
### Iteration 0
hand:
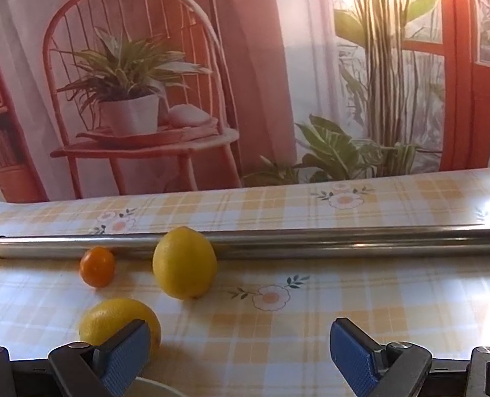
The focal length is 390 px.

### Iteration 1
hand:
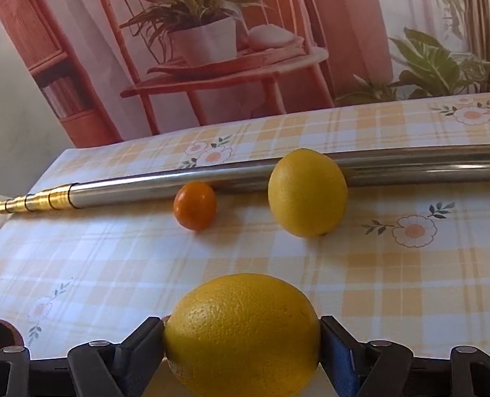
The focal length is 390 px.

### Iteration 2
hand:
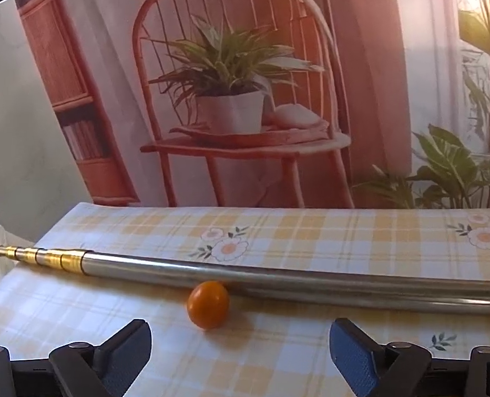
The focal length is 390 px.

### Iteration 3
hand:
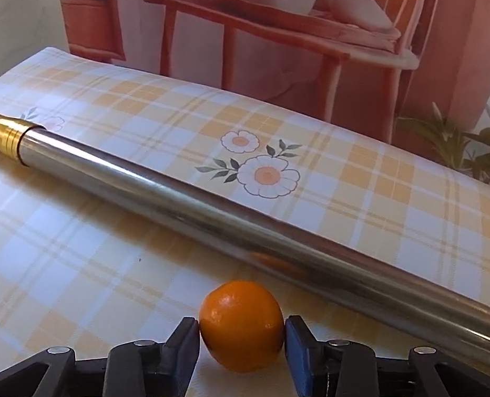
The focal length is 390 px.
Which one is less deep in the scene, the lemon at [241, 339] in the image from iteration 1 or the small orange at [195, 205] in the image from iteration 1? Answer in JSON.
{"result": "lemon"}

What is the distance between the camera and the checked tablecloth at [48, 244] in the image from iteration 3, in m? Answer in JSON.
{"result_m": 0.206}

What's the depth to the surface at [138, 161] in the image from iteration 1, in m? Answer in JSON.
{"result_m": 0.469}

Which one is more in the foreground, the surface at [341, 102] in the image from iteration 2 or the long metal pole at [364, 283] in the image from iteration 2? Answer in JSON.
{"result": "long metal pole at [364, 283] in the image from iteration 2"}

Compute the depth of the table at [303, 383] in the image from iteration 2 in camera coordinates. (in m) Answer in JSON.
{"result_m": 0.255}

